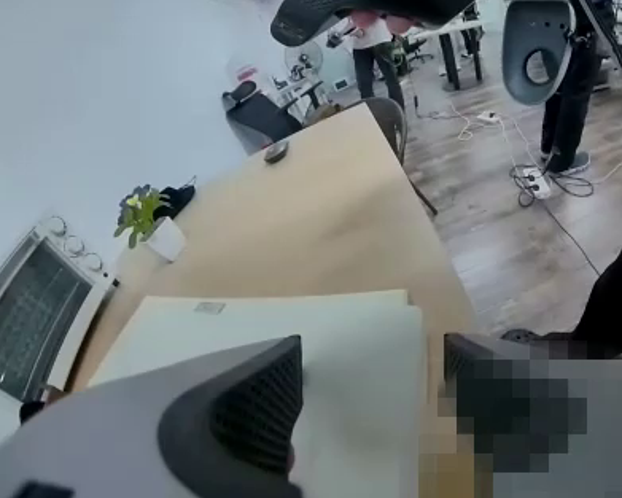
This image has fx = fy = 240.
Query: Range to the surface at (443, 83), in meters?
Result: Roughly 2.427 meters.
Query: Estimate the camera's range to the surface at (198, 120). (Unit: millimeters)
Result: The surface at (198, 120) sits about 1510 millimeters away.
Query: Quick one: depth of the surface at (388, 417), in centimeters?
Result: I'd say 11.3 centimeters.
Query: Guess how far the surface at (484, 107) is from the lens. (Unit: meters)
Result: Maybe 1.645 meters.
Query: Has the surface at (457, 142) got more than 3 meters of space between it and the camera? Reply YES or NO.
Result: NO
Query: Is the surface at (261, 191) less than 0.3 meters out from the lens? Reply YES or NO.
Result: NO
